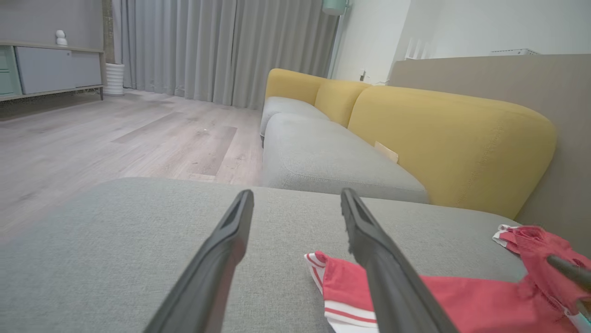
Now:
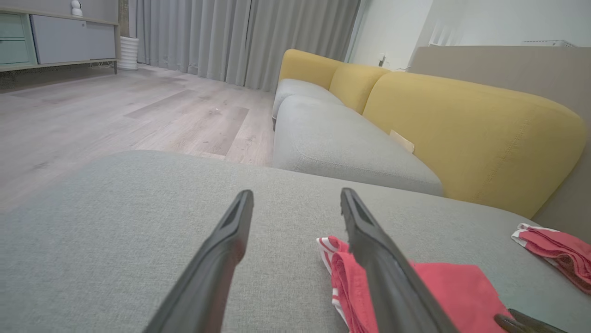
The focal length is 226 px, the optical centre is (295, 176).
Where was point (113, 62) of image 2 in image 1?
[99, 88]
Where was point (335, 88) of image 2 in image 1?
[320, 103]
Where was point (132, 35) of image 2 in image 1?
[117, 61]
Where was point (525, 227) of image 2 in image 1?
[505, 228]
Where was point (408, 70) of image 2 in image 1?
[388, 83]
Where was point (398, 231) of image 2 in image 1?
hidden
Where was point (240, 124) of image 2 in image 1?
[229, 143]
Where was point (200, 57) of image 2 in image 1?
[186, 80]
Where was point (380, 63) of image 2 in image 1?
[361, 77]
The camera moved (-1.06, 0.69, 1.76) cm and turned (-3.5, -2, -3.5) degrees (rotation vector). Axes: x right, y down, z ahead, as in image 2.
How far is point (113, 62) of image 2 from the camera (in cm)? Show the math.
Match in image 1: (99, 88)
Lens distortion: too large to triangulate
Depth ≈ 236.5 cm
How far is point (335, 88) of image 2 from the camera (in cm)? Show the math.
Match in image 1: (320, 103)
Lens distortion: small
Without the rotation = (320, 103) rotated by (3.5, 2, 3.5) degrees = (334, 89)
Disparity in x = 334 - 335 = -1 px, too small to triangulate
Depth ≈ 248.5 cm
